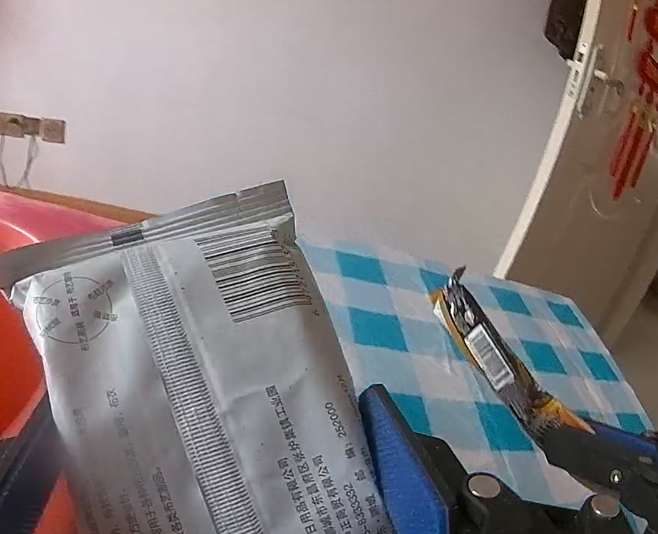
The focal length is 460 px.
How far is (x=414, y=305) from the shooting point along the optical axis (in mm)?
507

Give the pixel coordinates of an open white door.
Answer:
(626, 50)

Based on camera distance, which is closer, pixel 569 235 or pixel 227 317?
pixel 227 317

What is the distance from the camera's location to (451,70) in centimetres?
140.2

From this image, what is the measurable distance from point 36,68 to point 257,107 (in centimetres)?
80.1

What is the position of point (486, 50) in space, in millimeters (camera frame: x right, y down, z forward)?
(568, -712, 1368)

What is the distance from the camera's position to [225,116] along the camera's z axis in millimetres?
1429

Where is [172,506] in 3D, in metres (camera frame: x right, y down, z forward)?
(-0.031, 0.052, 0.085)

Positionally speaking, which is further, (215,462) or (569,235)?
(569,235)

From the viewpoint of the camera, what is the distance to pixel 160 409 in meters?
0.09

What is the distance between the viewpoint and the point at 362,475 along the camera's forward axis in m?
0.10

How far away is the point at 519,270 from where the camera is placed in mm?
1315

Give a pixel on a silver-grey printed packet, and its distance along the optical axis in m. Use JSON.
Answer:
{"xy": [193, 408], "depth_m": 0.096}

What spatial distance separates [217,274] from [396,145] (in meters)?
1.49

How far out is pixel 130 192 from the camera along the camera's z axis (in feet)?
5.03

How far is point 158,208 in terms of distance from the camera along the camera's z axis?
5.166ft

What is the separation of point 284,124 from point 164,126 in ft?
1.33

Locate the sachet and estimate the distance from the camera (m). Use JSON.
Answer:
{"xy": [492, 348], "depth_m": 0.200}

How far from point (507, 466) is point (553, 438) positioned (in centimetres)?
19.8

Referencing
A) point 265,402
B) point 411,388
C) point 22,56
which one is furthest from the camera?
point 22,56
